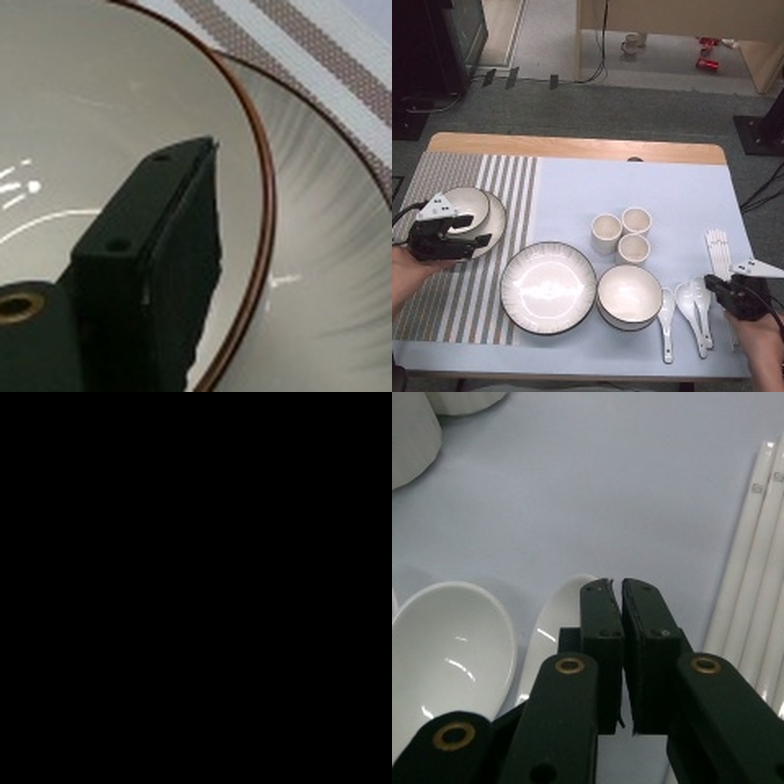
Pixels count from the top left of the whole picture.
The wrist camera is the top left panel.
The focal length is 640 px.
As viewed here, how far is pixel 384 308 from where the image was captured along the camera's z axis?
156 mm

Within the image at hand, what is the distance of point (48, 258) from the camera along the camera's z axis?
0.188 m

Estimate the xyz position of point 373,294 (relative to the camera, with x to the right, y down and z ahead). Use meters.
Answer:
(0.046, 0.026, 0.161)

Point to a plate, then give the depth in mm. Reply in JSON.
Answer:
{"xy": [340, 343], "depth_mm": 165}

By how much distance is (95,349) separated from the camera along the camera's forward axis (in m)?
0.076

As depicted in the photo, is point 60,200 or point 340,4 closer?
point 60,200

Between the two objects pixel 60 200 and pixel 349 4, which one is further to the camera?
pixel 349 4

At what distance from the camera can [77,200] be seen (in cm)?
18.8

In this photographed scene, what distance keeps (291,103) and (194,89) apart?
0.151 ft

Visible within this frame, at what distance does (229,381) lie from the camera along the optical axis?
0.170 metres

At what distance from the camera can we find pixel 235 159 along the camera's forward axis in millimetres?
134

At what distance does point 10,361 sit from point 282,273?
0.397ft

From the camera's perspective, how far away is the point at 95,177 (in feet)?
0.603

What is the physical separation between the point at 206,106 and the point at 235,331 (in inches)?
2.64

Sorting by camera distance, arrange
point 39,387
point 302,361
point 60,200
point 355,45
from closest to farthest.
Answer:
point 39,387 → point 302,361 → point 60,200 → point 355,45

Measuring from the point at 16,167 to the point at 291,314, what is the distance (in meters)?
0.085

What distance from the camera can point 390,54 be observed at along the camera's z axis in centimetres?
22.4

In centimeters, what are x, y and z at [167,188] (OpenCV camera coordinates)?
(-0.3, -0.1, 8.6)
